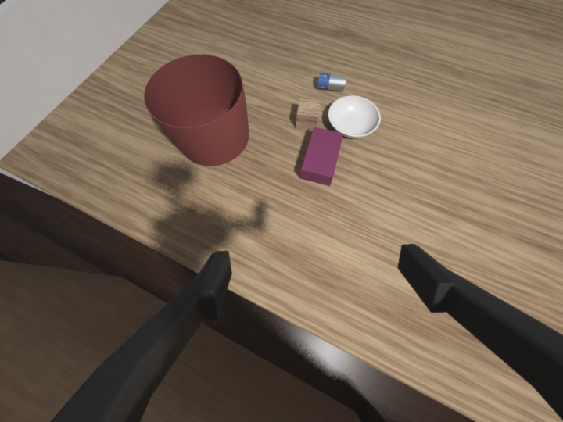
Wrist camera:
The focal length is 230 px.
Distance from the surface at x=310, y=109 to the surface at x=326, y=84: 10.8 cm
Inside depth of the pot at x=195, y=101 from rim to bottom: 12.0 cm
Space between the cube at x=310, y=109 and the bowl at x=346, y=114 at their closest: 2.0 cm
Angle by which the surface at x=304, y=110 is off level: 0°
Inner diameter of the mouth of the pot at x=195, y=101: 16.6 cm
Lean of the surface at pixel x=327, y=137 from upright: 90°
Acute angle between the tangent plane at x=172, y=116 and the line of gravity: 4°
